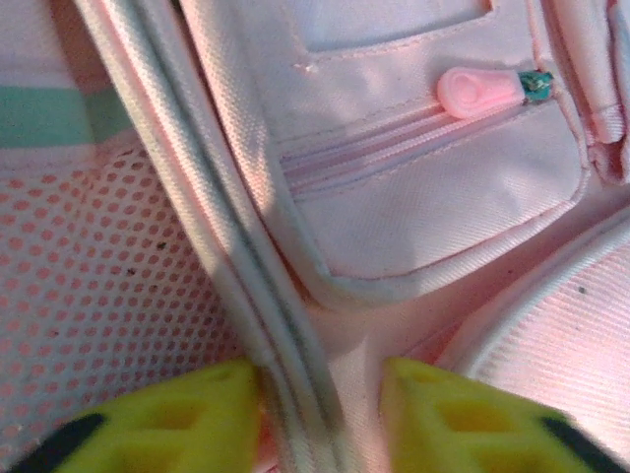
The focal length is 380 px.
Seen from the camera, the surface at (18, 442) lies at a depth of 0.067m.
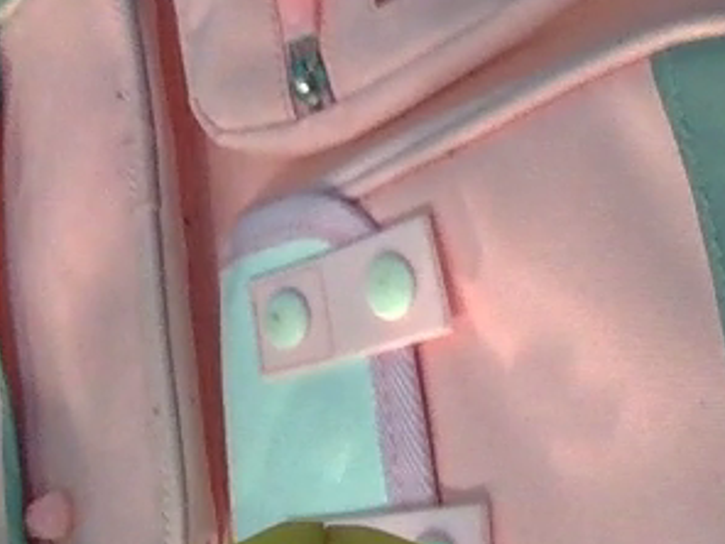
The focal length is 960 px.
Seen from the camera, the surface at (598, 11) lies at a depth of 0.179m.
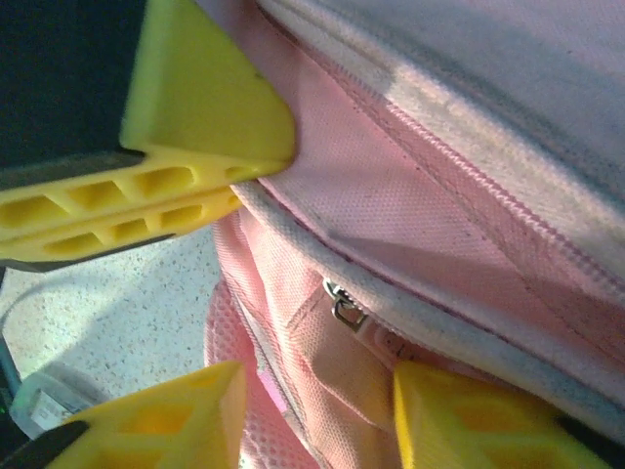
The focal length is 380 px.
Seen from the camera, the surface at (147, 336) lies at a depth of 0.296m.
